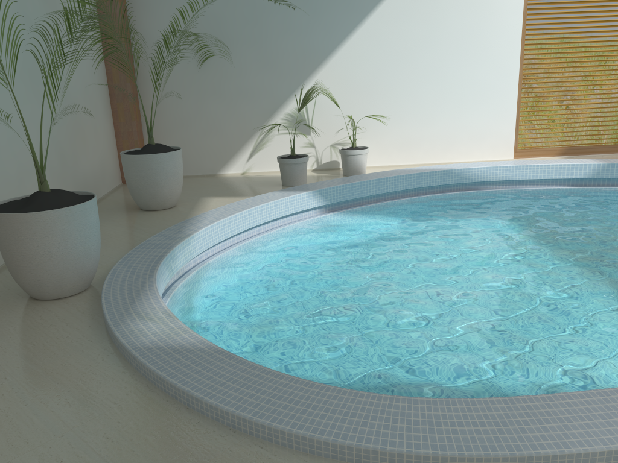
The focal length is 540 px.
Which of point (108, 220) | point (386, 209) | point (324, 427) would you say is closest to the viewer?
point (324, 427)

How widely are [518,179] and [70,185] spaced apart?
18.4 feet

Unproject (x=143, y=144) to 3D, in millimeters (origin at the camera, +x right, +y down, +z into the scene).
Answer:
(-2351, -1238, 7596)

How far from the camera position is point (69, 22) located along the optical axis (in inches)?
123

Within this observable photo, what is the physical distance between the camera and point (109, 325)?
303 centimetres

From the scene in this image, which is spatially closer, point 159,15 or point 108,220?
point 108,220

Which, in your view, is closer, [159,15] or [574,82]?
[159,15]

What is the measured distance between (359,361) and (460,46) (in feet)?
18.9

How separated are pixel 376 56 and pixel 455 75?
3.86ft

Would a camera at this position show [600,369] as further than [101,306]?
No

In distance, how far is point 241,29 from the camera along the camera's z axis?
288 inches

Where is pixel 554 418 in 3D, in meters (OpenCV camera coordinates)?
(0.95, 0.72, 2.08)

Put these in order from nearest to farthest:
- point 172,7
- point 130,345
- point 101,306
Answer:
point 130,345, point 101,306, point 172,7

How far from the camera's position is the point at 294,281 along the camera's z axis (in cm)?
445

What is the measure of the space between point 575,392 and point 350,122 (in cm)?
596

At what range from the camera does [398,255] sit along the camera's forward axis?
16.2 ft

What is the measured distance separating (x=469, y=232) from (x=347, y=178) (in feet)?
6.09

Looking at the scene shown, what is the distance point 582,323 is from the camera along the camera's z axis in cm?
352

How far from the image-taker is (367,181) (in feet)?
21.9

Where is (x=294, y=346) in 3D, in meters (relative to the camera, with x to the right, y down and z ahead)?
(-0.09, 0.73, 3.39)

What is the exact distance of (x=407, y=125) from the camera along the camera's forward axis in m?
7.77

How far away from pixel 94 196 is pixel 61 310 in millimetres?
818

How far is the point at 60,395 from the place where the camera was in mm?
2512
